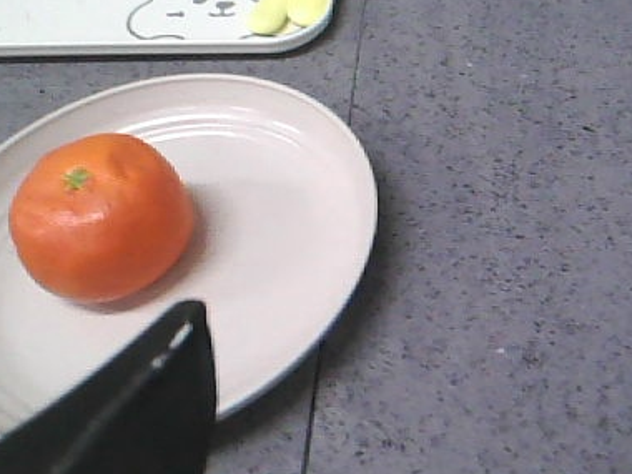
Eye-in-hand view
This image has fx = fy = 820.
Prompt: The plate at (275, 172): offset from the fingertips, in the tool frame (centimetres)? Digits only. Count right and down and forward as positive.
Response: (-7.9, 8.9, 26.7)

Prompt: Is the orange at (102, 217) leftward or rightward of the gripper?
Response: left

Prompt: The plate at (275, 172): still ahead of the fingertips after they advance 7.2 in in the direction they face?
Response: Yes

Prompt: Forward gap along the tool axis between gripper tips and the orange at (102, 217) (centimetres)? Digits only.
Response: 19.2

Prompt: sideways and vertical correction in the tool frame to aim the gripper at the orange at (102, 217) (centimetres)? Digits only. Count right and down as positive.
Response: (-13.2, 7.6)

